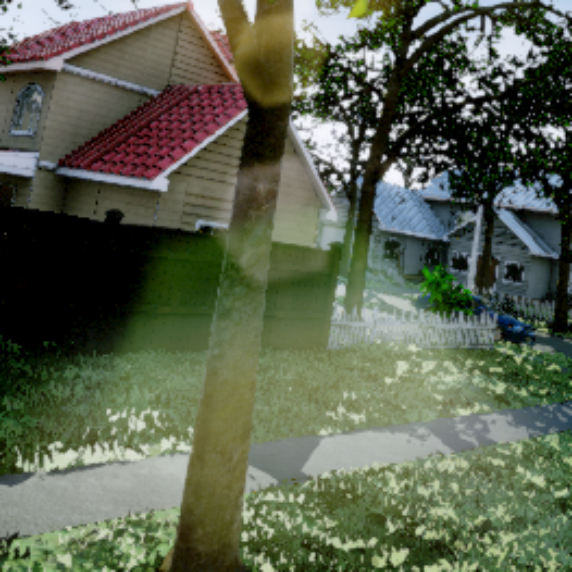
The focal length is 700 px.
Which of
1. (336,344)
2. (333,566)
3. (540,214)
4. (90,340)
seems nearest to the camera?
(333,566)

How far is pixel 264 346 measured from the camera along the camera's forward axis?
15652 millimetres

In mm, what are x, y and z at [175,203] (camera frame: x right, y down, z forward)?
(-2894, -2249, 17978)

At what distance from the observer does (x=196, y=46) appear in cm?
2316

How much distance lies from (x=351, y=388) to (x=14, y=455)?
731 cm

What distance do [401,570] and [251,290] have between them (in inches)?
131

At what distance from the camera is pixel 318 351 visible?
54.6 feet

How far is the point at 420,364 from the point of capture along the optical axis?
1728cm

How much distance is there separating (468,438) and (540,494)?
2137 mm

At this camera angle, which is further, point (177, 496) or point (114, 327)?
point (114, 327)

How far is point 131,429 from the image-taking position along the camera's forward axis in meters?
9.66

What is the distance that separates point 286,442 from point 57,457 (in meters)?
3.36

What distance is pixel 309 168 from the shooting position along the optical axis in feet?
68.4

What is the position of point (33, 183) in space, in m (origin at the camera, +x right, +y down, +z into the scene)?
(-7.50, -3.13, 20.36)

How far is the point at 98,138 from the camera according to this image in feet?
69.2

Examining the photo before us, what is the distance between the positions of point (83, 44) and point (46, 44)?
9.82 ft

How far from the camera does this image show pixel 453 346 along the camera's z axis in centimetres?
2097

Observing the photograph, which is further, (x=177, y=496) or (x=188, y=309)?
(x=188, y=309)

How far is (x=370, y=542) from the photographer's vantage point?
771 cm

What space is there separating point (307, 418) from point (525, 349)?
51.5 ft

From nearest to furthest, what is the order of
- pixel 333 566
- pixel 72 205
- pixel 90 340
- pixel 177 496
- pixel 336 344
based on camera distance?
pixel 333 566
pixel 177 496
pixel 90 340
pixel 336 344
pixel 72 205

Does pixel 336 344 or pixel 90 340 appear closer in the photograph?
pixel 90 340

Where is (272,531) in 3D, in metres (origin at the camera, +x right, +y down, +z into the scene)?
(-0.14, 2.25, 7.45)
